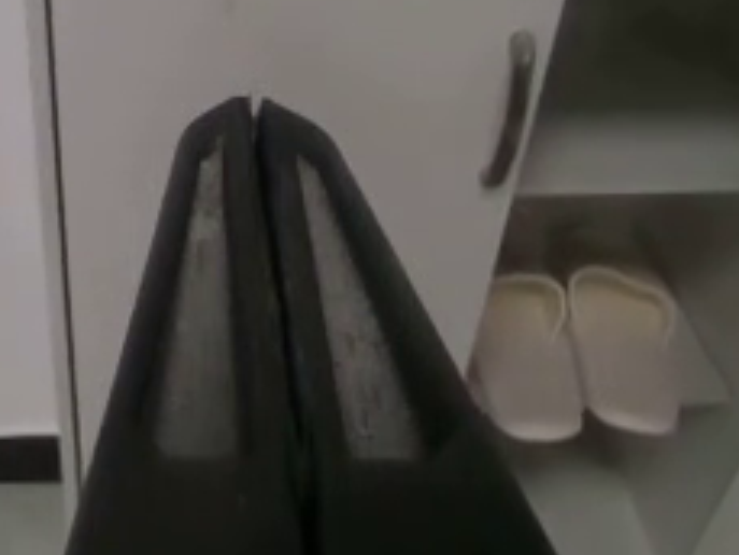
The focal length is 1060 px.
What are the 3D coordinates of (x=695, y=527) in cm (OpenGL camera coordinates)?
(23.7, -18.5, -88.0)

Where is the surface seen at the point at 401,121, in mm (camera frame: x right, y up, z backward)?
(13, 74, -509)

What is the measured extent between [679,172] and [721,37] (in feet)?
0.57

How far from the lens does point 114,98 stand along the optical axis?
1.510 feet

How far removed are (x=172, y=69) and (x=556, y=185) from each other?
0.931 ft

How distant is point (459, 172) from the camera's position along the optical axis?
540 millimetres

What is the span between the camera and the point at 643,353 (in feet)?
2.73

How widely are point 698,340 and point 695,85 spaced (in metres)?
0.20

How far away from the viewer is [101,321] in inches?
21.59

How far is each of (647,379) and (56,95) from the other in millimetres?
512

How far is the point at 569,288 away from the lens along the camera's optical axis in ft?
2.77

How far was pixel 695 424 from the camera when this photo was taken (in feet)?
2.88

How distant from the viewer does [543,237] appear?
904mm

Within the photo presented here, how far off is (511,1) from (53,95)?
20.6 centimetres

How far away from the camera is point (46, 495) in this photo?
1.04 metres

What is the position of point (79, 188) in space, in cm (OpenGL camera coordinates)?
(-13.8, 4.1, -48.7)

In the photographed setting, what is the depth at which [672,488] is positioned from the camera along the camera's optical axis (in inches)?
36.13
